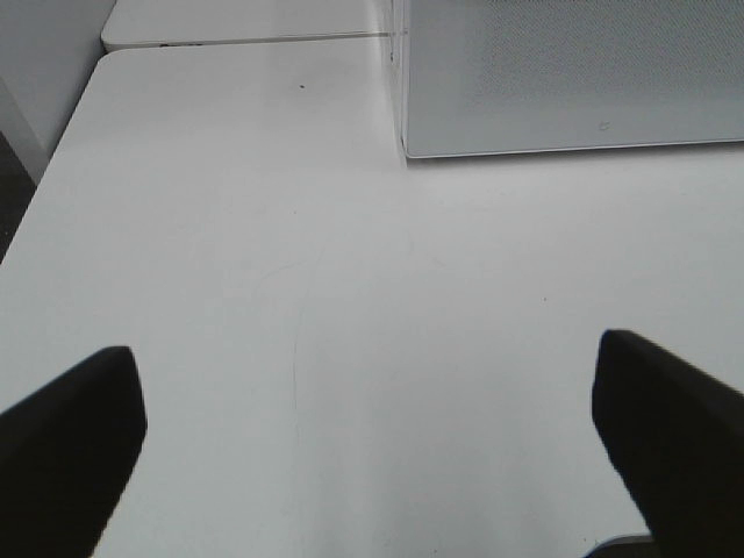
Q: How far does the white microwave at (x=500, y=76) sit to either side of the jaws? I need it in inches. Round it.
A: right by 4
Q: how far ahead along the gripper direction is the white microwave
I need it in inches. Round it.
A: 15
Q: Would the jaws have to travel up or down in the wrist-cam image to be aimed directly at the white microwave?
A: up
